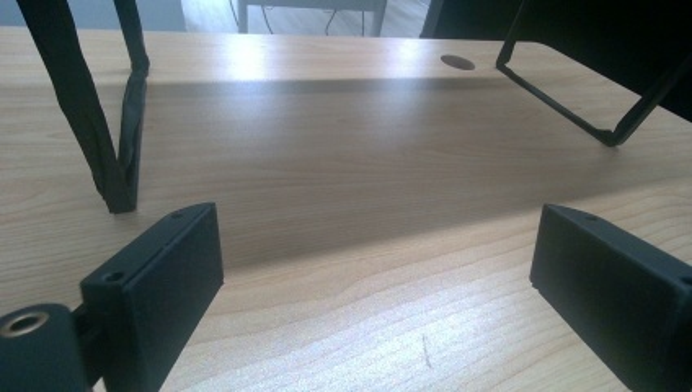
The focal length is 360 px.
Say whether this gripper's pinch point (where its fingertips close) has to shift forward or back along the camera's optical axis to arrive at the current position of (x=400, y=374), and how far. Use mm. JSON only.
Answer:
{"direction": "forward", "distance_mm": 32}

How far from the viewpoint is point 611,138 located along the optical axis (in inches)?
12.57

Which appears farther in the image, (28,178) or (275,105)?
(275,105)

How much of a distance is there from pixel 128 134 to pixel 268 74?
0.15 m

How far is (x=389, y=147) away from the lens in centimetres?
27.0

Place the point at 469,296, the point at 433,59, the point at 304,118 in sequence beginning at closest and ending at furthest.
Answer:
the point at 469,296 < the point at 304,118 < the point at 433,59

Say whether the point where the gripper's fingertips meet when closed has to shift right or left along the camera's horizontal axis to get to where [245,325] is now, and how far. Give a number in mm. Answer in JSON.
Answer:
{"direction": "left", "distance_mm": 52}

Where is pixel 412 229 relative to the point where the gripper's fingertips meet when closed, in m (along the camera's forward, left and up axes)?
(0.096, -0.030, -0.011)

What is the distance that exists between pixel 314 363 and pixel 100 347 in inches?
3.89

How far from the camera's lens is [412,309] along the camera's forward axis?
0.554 ft

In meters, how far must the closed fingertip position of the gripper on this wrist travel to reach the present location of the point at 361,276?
0.07

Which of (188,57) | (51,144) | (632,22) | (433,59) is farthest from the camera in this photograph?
(632,22)

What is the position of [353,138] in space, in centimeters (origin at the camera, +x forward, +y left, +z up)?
(27.3, -0.6, 4.5)

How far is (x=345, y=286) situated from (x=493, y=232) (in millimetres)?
102

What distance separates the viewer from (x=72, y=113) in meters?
0.13

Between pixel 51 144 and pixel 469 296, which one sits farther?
pixel 51 144

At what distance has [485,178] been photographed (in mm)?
257

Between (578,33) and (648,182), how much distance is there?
75.5cm

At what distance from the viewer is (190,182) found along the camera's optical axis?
214 mm

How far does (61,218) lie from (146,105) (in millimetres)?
120

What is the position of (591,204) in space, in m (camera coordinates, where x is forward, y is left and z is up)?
(0.251, -0.175, -0.005)

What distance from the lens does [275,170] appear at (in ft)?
0.76

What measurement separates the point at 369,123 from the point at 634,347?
0.25 metres

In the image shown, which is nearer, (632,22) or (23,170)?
(23,170)

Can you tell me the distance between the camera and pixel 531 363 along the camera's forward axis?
156 mm

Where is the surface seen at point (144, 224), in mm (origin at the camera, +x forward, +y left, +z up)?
(186, 106, -14)

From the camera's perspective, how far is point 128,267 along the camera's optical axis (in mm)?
64
